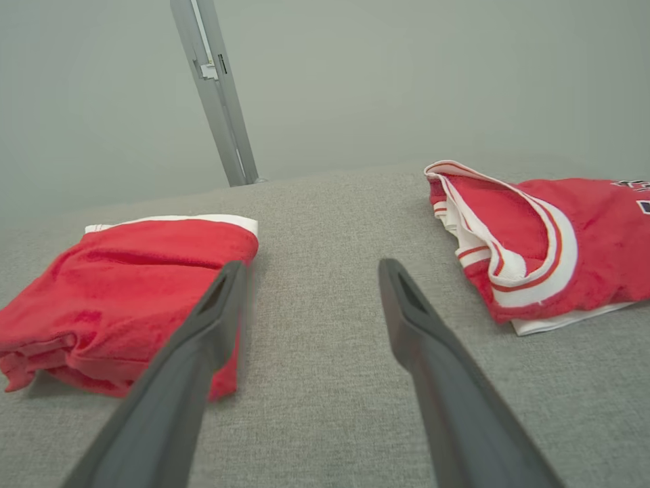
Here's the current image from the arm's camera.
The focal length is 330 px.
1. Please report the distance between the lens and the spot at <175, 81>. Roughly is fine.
0.65 m
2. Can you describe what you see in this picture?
Two folded red and white garments lie on a grey surface on either side of two dark gripper fingers, with a pale wall and a metal post behind.
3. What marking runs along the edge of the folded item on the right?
It has a white band with red striping along its edge.
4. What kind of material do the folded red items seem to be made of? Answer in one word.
Fabric
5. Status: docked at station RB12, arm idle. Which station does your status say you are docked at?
Station RB12
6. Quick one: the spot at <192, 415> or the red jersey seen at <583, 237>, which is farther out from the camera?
The red jersey seen at <583, 237>
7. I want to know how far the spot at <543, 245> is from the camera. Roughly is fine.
0.23 m
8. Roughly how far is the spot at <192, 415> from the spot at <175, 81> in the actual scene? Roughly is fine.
0.73 m
